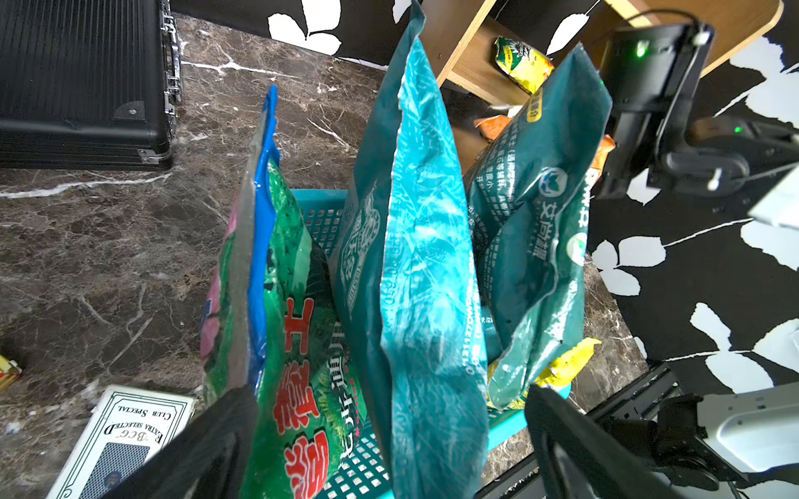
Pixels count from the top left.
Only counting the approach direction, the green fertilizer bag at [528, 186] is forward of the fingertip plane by 0.123 m.
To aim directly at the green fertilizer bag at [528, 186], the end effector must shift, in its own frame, up.
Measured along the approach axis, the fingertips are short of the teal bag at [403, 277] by 0.034 m.
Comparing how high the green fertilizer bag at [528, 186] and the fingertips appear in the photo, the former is higher.
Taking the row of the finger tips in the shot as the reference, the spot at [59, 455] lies below it.
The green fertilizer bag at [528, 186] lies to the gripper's right.
